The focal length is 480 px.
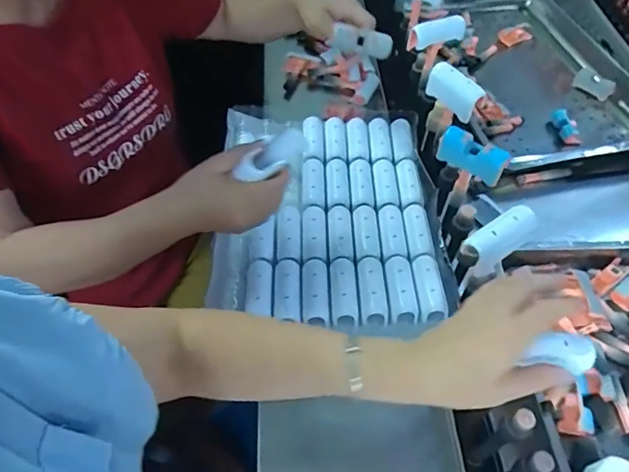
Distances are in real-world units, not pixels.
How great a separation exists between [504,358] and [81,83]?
21.42 inches

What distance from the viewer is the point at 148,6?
0.668 metres

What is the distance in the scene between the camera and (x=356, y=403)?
2.036 ft

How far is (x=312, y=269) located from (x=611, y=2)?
1119 millimetres

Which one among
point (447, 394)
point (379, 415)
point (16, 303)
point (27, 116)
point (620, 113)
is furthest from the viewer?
point (620, 113)

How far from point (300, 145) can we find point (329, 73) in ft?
1.216

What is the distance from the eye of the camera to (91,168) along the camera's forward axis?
60.1 cm

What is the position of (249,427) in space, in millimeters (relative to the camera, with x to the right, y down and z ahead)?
(-134, 395, 981)

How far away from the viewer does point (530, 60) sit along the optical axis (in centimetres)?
154.5

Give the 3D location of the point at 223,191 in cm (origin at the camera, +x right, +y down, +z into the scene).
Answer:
(-8.9, -4.3, 46.2)

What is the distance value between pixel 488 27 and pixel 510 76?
512mm

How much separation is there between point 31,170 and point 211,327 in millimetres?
327

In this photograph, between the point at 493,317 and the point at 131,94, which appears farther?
the point at 131,94

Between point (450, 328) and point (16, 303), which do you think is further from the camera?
point (450, 328)

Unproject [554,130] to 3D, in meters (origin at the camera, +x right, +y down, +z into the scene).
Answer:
(0.467, -0.206, 0.929)

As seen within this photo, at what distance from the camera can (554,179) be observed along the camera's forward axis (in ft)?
2.755

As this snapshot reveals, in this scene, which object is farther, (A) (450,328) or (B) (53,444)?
(A) (450,328)

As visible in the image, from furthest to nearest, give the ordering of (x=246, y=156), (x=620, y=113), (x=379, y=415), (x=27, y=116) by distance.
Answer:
(x=620, y=113) > (x=379, y=415) > (x=27, y=116) > (x=246, y=156)

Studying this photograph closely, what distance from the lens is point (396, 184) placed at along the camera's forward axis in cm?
62.2

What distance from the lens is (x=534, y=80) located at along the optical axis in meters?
1.617

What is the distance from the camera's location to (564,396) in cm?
58.7

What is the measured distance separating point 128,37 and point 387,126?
1.316 feet

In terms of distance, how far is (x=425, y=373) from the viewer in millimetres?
362
